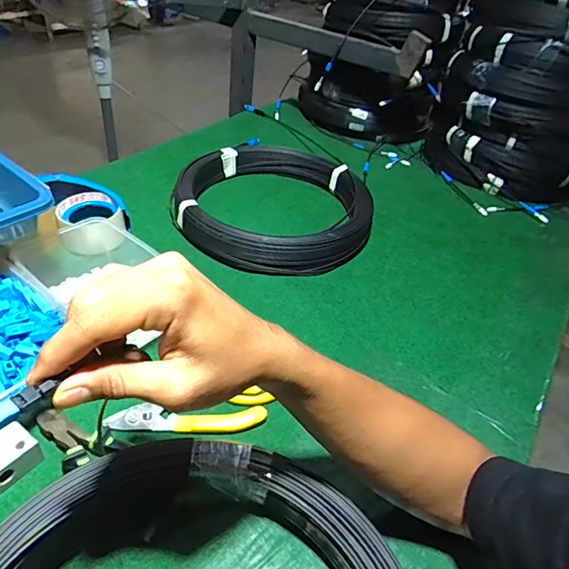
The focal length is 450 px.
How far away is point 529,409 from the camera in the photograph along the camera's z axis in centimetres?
48.8

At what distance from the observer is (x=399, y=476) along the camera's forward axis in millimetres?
321

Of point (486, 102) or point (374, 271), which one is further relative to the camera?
point (486, 102)

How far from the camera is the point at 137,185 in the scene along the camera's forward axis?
0.727 m

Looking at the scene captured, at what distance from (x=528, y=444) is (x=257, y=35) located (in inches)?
34.76

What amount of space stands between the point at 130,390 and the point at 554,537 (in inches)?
10.13

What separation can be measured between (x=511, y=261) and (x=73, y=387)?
2.115 feet

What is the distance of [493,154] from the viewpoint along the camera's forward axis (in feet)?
2.697

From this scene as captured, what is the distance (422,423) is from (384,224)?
461mm

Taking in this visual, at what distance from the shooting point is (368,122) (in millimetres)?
958

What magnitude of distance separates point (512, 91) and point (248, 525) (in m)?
0.772

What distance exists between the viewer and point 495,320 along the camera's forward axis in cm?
59.6

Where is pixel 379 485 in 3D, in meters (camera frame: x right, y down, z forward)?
(0.069, 0.147, 0.332)

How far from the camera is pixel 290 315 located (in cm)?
56.9

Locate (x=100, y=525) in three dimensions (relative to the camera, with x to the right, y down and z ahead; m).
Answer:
(-0.143, 0.188, 0.355)

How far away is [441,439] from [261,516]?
16.6 cm

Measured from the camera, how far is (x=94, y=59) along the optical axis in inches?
56.39

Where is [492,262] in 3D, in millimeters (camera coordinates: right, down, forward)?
(310, -33, 677)

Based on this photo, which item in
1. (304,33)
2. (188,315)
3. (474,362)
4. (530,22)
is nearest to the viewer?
(188,315)

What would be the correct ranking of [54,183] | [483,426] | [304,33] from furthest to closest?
[304,33] > [54,183] > [483,426]

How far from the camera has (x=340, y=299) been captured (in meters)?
0.597

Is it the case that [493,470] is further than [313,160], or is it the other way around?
[313,160]

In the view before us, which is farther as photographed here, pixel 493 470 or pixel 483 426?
pixel 483 426
